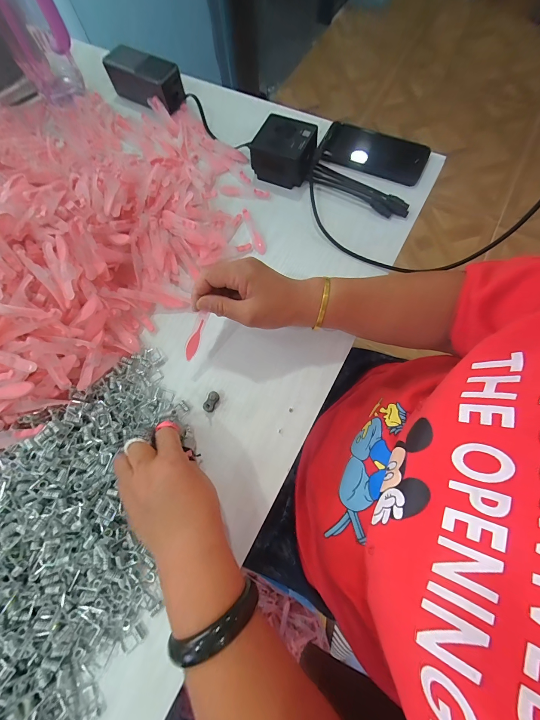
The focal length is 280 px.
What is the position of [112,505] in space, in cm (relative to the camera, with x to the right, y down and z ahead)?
(-15.5, 14.2, 27.9)

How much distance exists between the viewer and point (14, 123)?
0.474 metres

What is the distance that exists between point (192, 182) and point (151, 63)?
24.2 centimetres

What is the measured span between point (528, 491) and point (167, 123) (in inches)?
25.25

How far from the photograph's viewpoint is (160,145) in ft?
1.507

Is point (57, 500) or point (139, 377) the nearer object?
point (57, 500)

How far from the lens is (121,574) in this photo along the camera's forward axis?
0.272 m

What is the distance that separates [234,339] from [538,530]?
301mm

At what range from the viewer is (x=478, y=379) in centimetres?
22.9

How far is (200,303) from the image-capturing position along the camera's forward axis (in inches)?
11.12

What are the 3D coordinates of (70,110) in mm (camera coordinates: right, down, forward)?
(-347, -433, 495)

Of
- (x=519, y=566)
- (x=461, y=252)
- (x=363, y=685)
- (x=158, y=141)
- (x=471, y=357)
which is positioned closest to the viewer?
(x=519, y=566)

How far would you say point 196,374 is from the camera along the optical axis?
0.344 metres

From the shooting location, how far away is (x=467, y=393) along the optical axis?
227mm

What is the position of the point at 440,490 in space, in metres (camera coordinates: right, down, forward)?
(0.126, 0.096, 0.210)

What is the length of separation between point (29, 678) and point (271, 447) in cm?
28.1

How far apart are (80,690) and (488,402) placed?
427mm

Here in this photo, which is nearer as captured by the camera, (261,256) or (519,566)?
(519,566)

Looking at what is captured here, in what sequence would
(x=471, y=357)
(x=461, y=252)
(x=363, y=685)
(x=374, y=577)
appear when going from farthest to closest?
(x=461, y=252), (x=363, y=685), (x=471, y=357), (x=374, y=577)

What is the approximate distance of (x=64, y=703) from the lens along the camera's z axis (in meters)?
0.249

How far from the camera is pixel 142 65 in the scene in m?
0.466

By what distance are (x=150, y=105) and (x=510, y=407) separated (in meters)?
0.655
